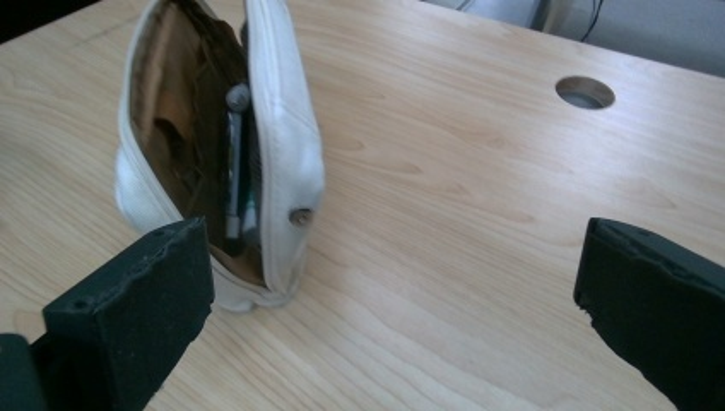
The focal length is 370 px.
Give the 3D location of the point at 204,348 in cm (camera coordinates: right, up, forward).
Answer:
(-8.6, -7.8, 20.1)

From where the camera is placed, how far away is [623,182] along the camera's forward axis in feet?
0.873

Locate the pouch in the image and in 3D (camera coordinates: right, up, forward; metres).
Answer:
(282, 154), at (-0.031, 0.020, 0.147)

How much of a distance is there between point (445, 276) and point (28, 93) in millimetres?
411

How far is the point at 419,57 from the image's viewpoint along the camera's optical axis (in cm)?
36.8

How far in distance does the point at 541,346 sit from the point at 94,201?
30.7cm

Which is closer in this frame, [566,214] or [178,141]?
[178,141]

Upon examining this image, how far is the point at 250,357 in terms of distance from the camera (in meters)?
0.198

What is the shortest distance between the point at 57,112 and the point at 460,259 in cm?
36.6

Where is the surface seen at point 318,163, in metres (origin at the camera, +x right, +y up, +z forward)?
(-0.018, 0.017, 0.156)

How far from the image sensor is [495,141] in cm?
29.5

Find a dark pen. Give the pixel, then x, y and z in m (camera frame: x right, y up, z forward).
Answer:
[235,161], at (-0.076, 0.026, 0.224)

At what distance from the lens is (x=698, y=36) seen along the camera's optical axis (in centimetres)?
150.7

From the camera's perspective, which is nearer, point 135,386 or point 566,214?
point 135,386

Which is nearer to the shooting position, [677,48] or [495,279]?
[495,279]

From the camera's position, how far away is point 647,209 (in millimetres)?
251

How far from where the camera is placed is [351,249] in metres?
0.238

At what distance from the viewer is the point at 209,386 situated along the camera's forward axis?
190 millimetres
